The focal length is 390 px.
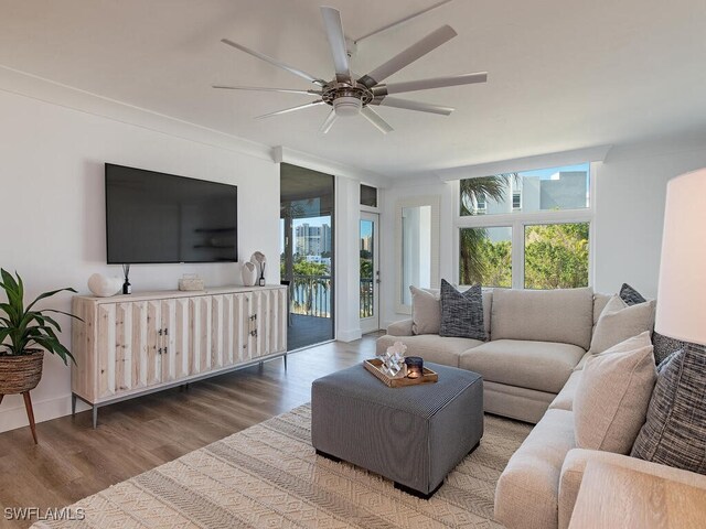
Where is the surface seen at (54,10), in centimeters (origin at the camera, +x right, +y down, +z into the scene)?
(-155, -132, 204)

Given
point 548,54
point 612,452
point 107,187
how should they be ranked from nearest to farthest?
point 612,452
point 548,54
point 107,187

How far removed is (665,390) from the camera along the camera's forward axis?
122 centimetres

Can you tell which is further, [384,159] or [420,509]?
[384,159]

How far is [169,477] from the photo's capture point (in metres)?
2.19

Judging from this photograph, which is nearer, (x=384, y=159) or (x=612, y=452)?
(x=612, y=452)

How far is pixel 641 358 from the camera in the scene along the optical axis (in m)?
1.37

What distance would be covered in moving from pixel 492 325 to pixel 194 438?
268 cm

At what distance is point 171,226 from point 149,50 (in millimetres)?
1604

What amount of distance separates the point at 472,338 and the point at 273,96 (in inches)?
107

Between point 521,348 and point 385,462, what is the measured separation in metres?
1.62

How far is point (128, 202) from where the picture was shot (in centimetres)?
332

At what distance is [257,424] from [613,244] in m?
4.50

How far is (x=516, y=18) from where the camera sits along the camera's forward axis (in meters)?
2.10

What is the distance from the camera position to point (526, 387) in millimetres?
2885

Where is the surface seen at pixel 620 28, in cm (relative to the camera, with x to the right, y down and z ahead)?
(148, -131, 218)

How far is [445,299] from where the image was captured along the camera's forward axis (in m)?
3.76

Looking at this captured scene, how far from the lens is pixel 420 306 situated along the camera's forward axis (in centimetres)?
385

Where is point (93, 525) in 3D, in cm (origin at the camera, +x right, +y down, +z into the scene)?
(-120, 120, 181)

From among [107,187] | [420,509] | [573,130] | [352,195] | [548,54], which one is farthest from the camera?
[352,195]

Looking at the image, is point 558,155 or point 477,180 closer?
point 558,155

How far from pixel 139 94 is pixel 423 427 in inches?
125

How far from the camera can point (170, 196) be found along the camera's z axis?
142 inches
